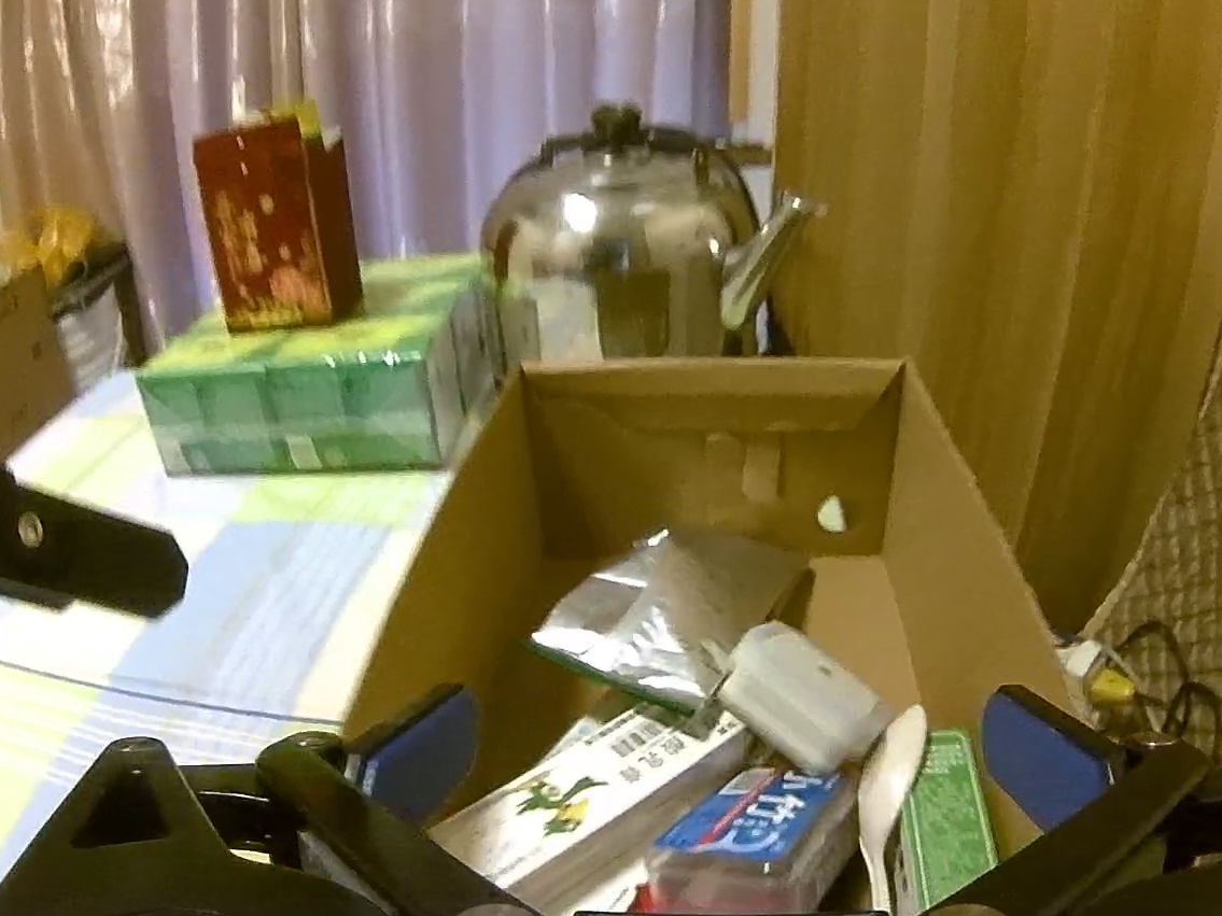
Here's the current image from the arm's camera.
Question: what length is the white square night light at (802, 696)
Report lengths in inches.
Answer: approx. 2.7 in

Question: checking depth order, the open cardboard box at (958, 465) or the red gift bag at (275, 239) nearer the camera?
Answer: the open cardboard box

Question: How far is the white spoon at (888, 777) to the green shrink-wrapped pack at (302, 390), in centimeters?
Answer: approx. 46.9 cm

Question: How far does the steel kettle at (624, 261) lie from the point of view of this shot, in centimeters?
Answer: approx. 55.2 cm

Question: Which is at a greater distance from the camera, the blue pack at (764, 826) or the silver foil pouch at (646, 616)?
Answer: the silver foil pouch

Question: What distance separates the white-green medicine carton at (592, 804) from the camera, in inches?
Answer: approx. 10.6 in

